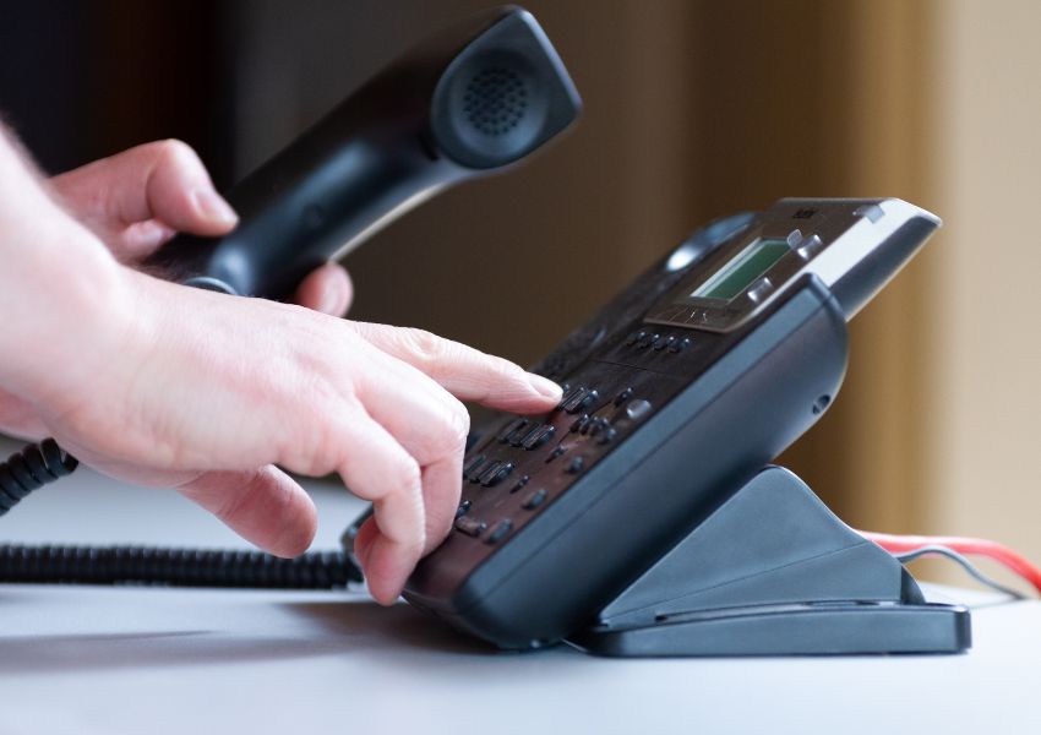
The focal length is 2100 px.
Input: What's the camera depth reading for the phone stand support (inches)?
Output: approx. 27.7 inches
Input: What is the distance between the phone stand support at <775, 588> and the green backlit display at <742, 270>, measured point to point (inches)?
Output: approx. 4.8 inches
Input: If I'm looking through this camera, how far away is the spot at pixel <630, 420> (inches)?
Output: approx. 26.9 inches
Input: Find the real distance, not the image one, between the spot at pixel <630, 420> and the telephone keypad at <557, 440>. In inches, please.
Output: approx. 1.8 inches
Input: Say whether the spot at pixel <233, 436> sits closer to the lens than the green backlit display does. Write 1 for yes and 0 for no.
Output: 1
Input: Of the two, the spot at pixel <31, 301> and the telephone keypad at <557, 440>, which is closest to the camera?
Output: the spot at pixel <31, 301>
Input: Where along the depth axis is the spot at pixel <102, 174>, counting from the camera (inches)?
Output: approx. 40.2 inches
